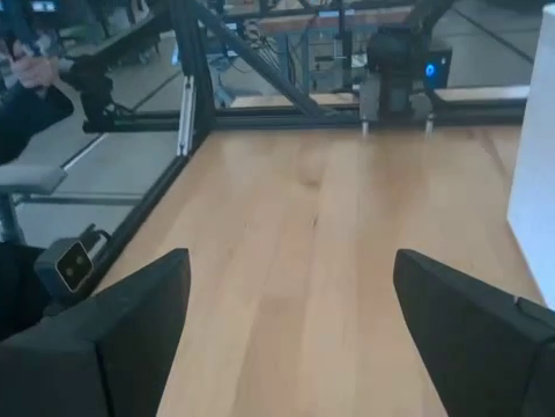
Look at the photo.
Q: Distance from camera: which is greater, the surface at 143,204 or the surface at 125,270? Use a full sentence.
A: Between the surface at 143,204 and the surface at 125,270, the object deeper in the scene is the surface at 143,204.
Q: What's the distance from my viewpoint to the surface at 485,226? Use a full sentence.
A: From the lens, the surface at 485,226 is about 43.4 centimeters away.
Q: Let me know the depth of the surface at 64,294. Use a full sentence.
A: The range from the camera to the surface at 64,294 is 37.9 centimeters.
Q: Straight-line distance, the surface at 193,83 to the surface at 143,204? Use a full sentence.
A: The distance separating the surface at 193,83 and the surface at 143,204 is roughly 25.9 centimeters.
